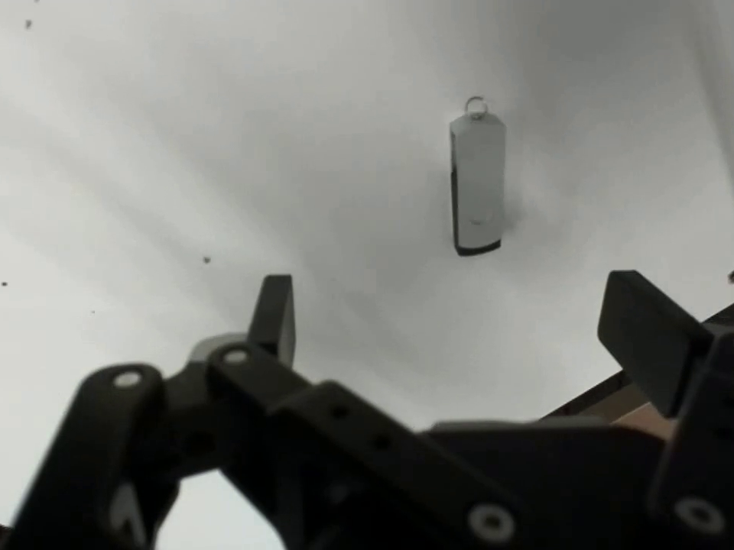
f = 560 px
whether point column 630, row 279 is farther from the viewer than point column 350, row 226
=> Nope.
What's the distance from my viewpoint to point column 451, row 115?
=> It's about 200mm away.
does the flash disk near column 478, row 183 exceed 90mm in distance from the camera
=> Yep.
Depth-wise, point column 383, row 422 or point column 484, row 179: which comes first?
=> Should be point column 383, row 422.
